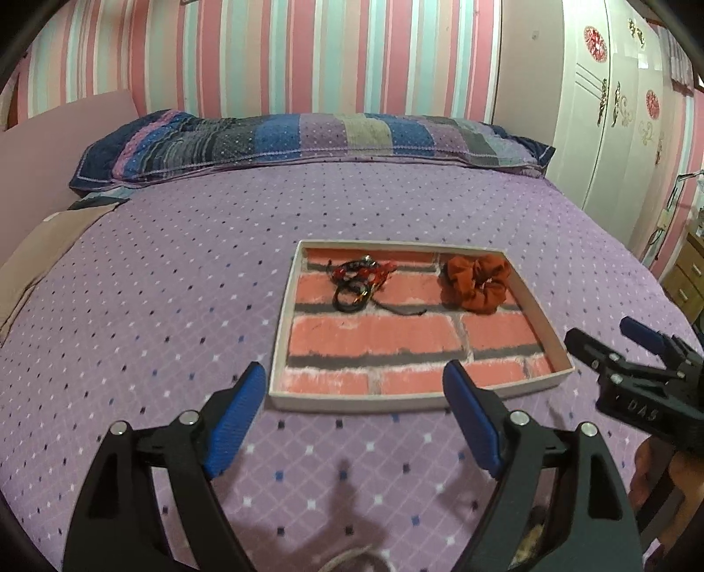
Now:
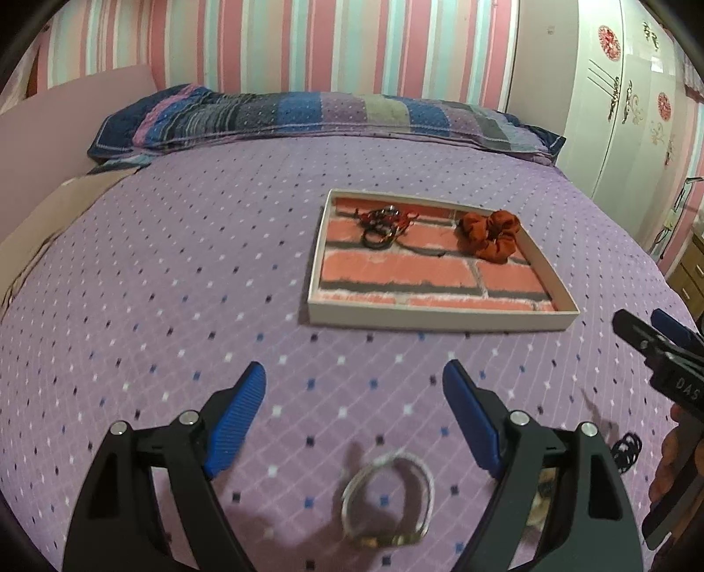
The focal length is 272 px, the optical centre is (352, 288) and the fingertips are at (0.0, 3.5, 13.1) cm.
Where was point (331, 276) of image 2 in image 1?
[299, 349]
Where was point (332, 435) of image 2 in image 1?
[302, 526]
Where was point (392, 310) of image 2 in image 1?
[363, 400]
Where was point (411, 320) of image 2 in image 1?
[383, 406]
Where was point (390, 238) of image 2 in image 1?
[364, 298]
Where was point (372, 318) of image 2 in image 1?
[341, 406]
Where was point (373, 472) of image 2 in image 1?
[343, 561]
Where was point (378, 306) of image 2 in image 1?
[348, 398]
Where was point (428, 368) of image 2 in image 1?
[401, 455]
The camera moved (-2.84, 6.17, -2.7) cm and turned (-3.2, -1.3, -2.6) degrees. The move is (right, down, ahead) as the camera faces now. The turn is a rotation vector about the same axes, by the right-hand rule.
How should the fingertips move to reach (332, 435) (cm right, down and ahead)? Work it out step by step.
Match in image 1: (302, 526)
Lens distortion: too large to triangulate
Depth by eye ~ 18.4 cm
Right of the camera ~ -1.5 cm
Down from the camera ~ 11.2 cm
Offset = (right, down, depth) - fingertips = (-1.5, 11.2, 18.4) - (0.0, 3.5, 13.1) = (-1.5, 7.7, 5.3) cm
Would closing now pinch that exact spot? no
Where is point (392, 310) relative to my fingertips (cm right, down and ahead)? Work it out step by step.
Match in image 1: (363, 400)
Lens distortion: too large to triangulate
Depth by eye ~ 24.5 cm
Right of the camera = (x - centre x) * depth / focal length = (392 - 352) * 24.5 / 272 = 3.6 cm
Down from the camera = (y - centre y) * depth / focal length = (310 - 288) * 24.5 / 272 = 2.0 cm
Offset = (right, down, depth) - fingertips = (3.6, 2.0, 24.5) - (0.0, 3.5, 13.1) = (3.6, -1.5, 11.4) cm
Would closing now pinch that exact spot? no
